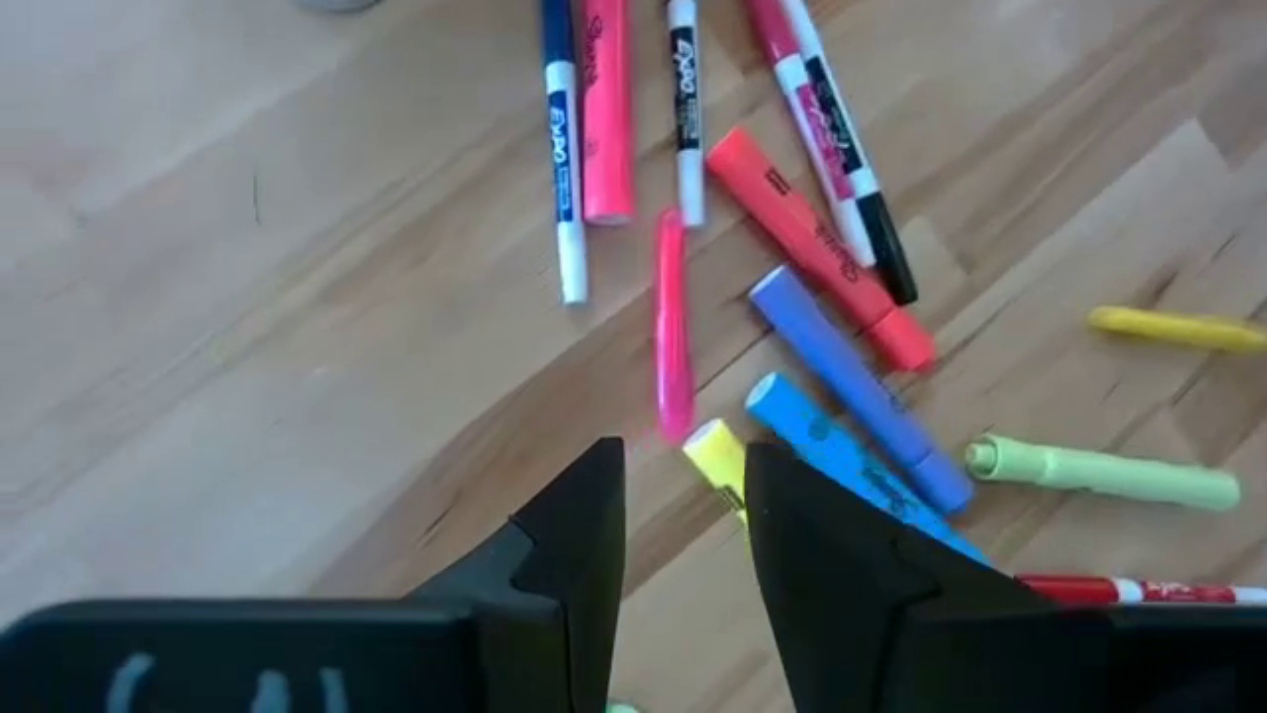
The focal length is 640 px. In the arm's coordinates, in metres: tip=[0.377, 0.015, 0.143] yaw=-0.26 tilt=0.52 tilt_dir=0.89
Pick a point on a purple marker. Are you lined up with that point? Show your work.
Purple marker: at (780, 298)
Going straight down, the gripper lands at: (584, 457)
Error right in the picture ≈ 0.071 m
Error up in the picture ≈ 0.059 m
Picture right, in the arm's axes = (cos(yaw), sin(yaw)) = (cos(-0.26), sin(-0.26)) = (0.966, -0.257)
Picture up, in the arm's axes = (-sin(yaw), cos(yaw)) = (0.257, 0.966)
Move = error right · picture right + error up · picture up = 0.071 · (0.966, -0.257) + 0.059 · (0.257, 0.966) = (0.084, 0.039) m
Target = tip + move = (0.377, 0.015) + (0.084, 0.039) = (0.461, 0.054) m
Distance to move = √(0.084² + 0.039²) = 0.093 m
Lined up (within 0.02 m)? 0.093 ≥ 0.02, so no
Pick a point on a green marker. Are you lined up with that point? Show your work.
Green marker: at (1066, 468)
Going straight down, the gripper lands at: (584, 457)
Error right in the picture ≈ 0.195 m
Error up in the picture ≈ -0.007 m
Picture right, in the arm's axes = (cos(yaw), sin(yaw)) = (cos(-0.26), sin(-0.26)) = (0.966, -0.257)
Picture up, in the arm's axes = (-sin(yaw), cos(yaw)) = (0.257, 0.966)
Move = error right · picture right + error up · picture up = 0.195 · (0.966, -0.257) + (-0.007) · (0.257, 0.966) = (0.187, -0.057) m
Target = tip + move = (0.377, 0.015) + (0.187, -0.057) = (0.564, -0.042) m
Distance to move = √(0.187² + (-0.057)²) = 0.195 m
Lined up (within 0.02 m)? 0.195 ≥ 0.02, so no
